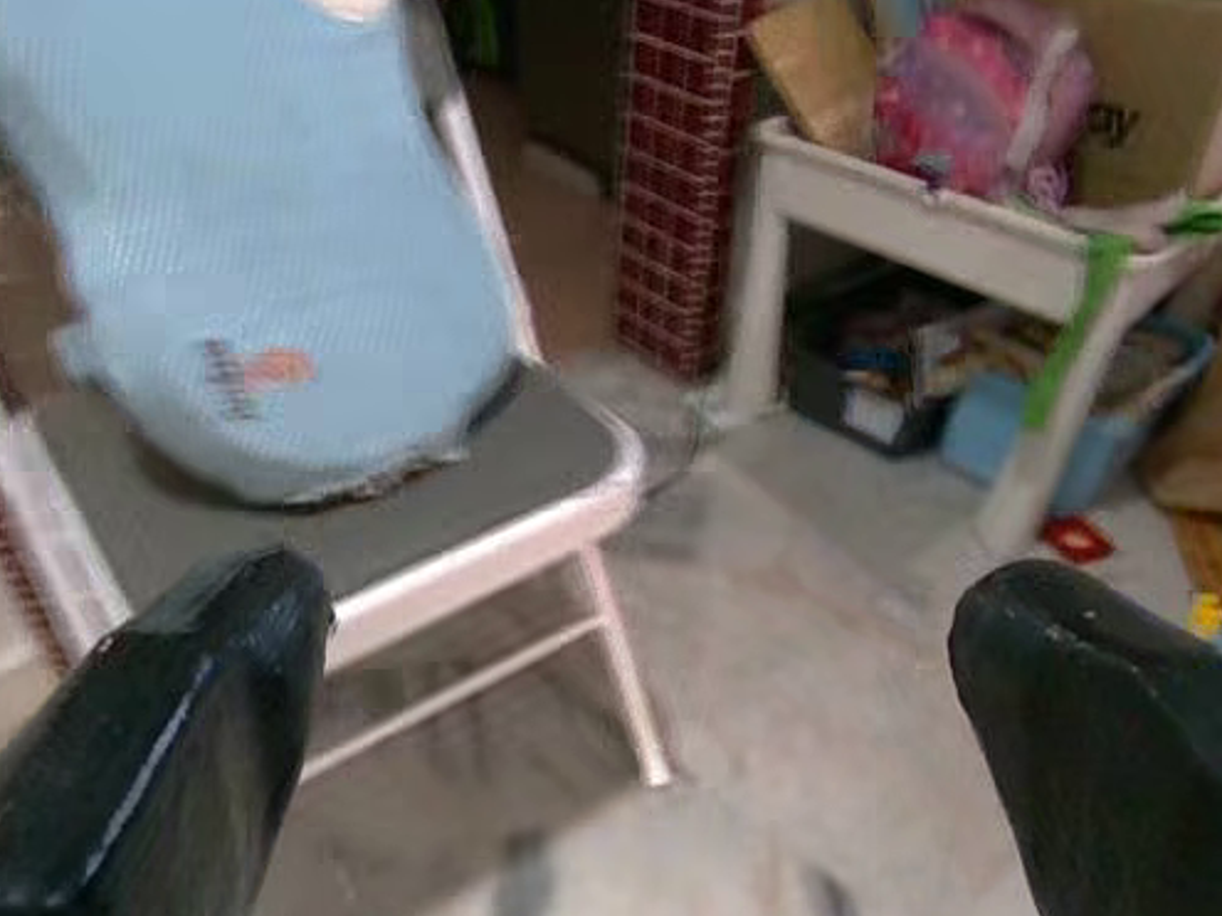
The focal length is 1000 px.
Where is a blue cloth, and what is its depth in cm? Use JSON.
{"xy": [282, 272], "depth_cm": 65.7}
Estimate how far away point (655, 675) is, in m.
1.09
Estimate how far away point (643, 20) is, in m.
1.24
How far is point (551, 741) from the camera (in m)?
1.03
